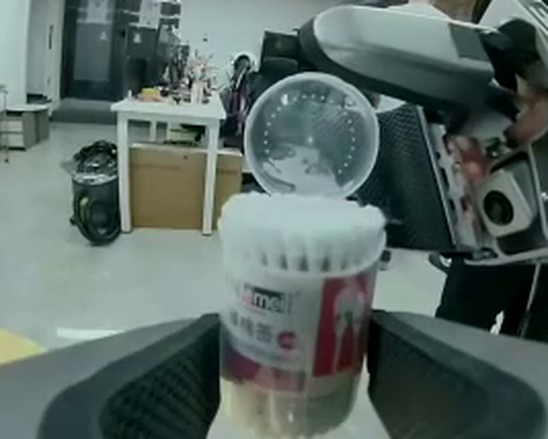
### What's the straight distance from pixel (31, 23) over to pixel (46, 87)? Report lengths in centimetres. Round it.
I get 96 centimeters.

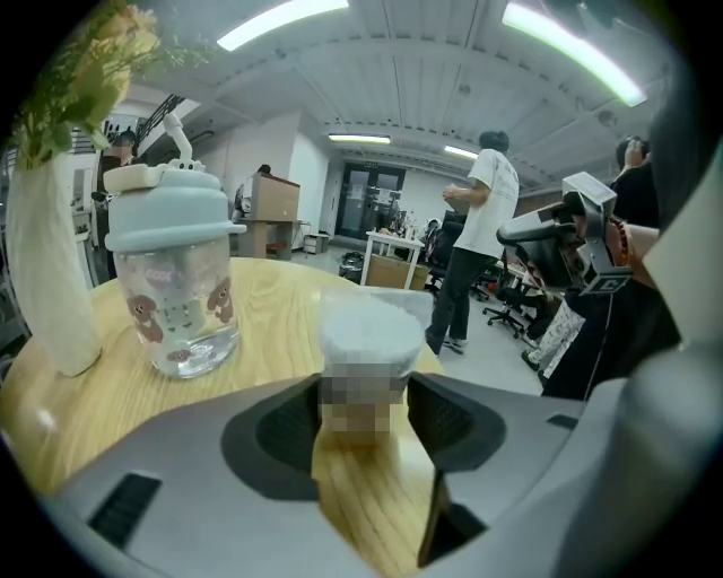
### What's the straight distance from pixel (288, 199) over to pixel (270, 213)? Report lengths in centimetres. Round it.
I get 43 centimeters.

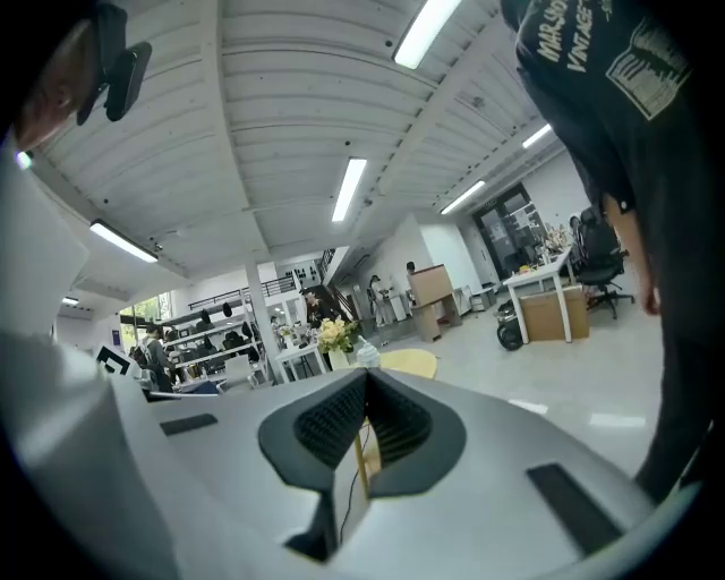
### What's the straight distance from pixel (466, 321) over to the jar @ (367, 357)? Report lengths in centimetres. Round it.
I get 331 centimeters.

